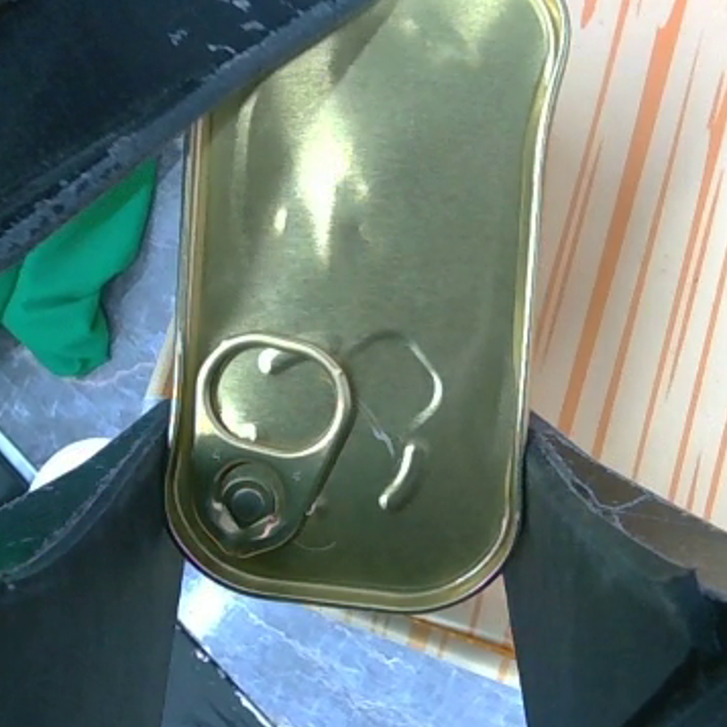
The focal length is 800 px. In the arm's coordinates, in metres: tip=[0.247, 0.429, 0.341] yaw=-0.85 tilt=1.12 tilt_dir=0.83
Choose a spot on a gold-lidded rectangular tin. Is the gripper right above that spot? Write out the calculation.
Gold-lidded rectangular tin: pixel (349, 416)
Spot straight below the gripper: (342, 426)
Error right in the picture ≈ 0.008 m
Error up in the picture ≈ -0.003 m
Picture right, in the arm's axes = (cos(yaw), sin(yaw)) = (cos(-0.85), sin(-0.85)) = (0.660, -0.751)
Picture up, in the arm's axes = (-sin(yaw), cos(yaw)) = (0.751, 0.660)
Move = error right × picture right + error up × picture up = 0.008 × (0.660, -0.751) + (-0.003) × (0.751, 0.660) = (0.003, -0.008) m
New position = tip + move = (0.247, 0.429) + (0.003, -0.008) = (0.250, 0.421) m
Distance to move = √(0.003² + (-0.008)²) = 0.009 m
Lined up (within 0.02 m)? 0.009 < 0.02, so yes
